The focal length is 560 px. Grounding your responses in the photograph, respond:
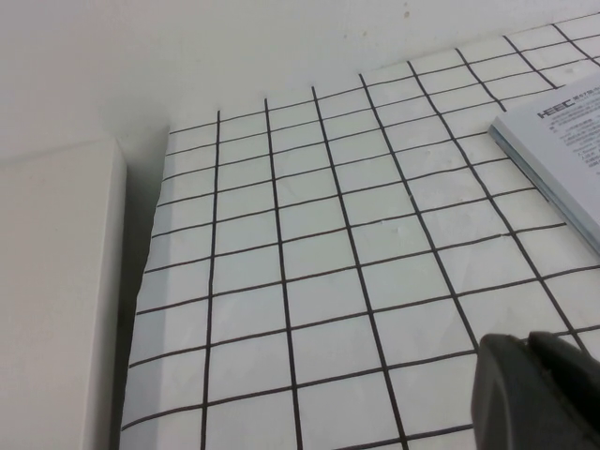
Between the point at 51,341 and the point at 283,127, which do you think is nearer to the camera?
the point at 51,341

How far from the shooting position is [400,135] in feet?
1.513

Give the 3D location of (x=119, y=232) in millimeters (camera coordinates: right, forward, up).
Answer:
(-145, 465, 0)

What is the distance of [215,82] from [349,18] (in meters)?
0.136

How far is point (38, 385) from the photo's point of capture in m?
0.330

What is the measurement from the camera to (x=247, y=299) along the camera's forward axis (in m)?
0.353

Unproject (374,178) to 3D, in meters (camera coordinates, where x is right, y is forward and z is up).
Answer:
(0.058, 0.423, 0.040)

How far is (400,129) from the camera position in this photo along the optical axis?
1.533 feet

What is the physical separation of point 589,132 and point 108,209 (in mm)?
361

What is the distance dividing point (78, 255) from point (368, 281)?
219 millimetres

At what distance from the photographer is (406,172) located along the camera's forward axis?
0.421 m

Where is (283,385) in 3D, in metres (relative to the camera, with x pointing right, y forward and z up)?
(-0.007, 0.299, -0.081)

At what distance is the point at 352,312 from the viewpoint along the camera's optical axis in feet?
1.076

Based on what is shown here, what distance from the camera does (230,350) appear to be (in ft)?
1.064

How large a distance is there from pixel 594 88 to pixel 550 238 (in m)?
0.144

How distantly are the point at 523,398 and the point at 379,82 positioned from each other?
48.5 centimetres

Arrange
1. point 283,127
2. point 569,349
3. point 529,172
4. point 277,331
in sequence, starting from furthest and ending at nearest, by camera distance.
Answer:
point 283,127, point 529,172, point 277,331, point 569,349

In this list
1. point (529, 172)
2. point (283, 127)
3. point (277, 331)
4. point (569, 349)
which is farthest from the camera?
point (283, 127)

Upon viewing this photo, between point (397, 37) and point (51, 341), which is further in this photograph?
point (397, 37)

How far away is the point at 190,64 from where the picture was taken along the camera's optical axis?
517 mm

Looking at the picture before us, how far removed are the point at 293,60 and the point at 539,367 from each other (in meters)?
0.480

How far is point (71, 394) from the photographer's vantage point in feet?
1.052

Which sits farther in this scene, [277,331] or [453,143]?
[453,143]
